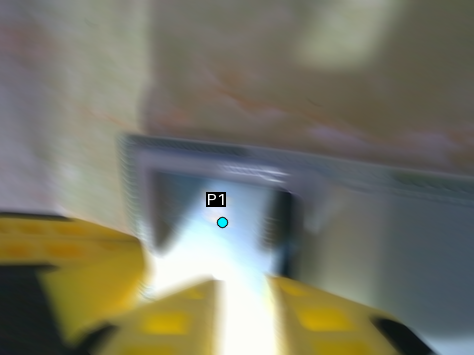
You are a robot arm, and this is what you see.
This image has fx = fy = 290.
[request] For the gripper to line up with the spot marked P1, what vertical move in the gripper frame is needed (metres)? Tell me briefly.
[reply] 0.020 m up in the wrist view.
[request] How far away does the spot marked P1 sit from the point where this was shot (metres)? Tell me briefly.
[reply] It's about 0.094 m away.
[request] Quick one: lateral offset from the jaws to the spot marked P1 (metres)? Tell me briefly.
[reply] Close to 0.007 m left.
